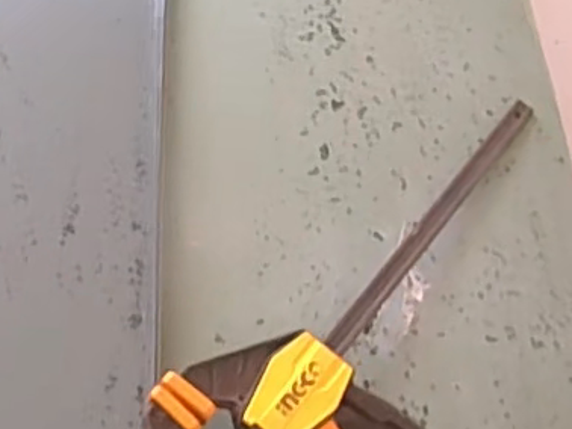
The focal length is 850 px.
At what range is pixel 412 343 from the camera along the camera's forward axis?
0.63m

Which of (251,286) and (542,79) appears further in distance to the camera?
(542,79)

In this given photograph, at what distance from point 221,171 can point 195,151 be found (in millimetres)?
27

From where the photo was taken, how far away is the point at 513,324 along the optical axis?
64.4 cm

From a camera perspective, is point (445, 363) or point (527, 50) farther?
point (527, 50)

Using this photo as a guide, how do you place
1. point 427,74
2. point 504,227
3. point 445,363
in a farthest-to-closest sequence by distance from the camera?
point 427,74, point 504,227, point 445,363

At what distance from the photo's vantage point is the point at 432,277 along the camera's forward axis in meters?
0.66

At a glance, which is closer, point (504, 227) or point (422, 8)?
point (504, 227)

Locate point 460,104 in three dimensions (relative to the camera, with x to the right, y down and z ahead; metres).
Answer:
(0.153, -0.096, 0.754)

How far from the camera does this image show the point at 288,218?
67.8cm

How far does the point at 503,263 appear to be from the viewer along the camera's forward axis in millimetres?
670

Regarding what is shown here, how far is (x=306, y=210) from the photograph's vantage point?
68.4 centimetres

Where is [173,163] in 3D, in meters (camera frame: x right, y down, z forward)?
(-0.091, -0.041, 0.680)

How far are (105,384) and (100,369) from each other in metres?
0.01

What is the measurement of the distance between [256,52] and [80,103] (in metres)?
0.17

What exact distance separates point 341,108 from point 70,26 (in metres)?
0.26

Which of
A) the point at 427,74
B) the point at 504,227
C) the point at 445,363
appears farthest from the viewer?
the point at 427,74

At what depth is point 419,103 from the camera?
0.75 m

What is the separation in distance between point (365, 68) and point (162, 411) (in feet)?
1.23

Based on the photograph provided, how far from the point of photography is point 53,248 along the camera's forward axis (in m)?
0.64

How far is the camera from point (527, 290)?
2.158 ft

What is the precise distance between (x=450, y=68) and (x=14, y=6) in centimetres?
40.0

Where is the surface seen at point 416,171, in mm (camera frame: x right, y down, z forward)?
(108, -36, 710)
